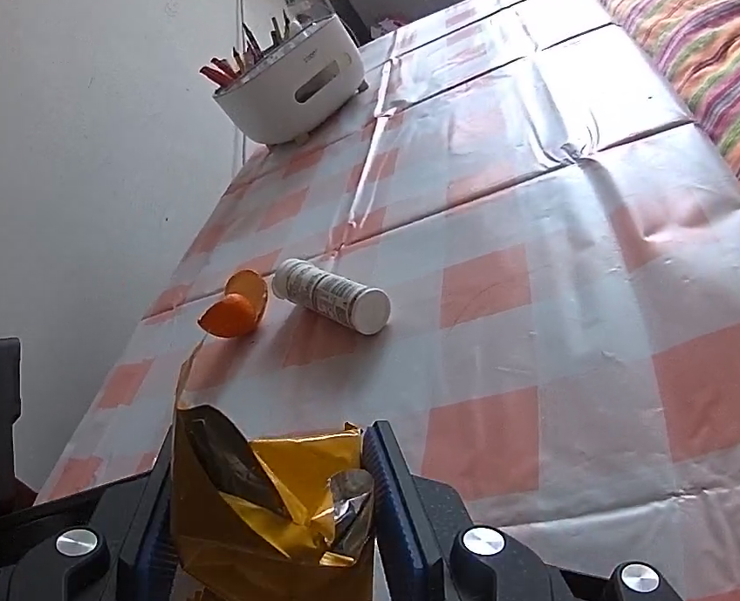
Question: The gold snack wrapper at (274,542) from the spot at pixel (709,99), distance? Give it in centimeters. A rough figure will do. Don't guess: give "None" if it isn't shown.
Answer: 43 centimetres.

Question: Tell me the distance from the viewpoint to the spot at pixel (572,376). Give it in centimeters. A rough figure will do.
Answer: 24 centimetres.

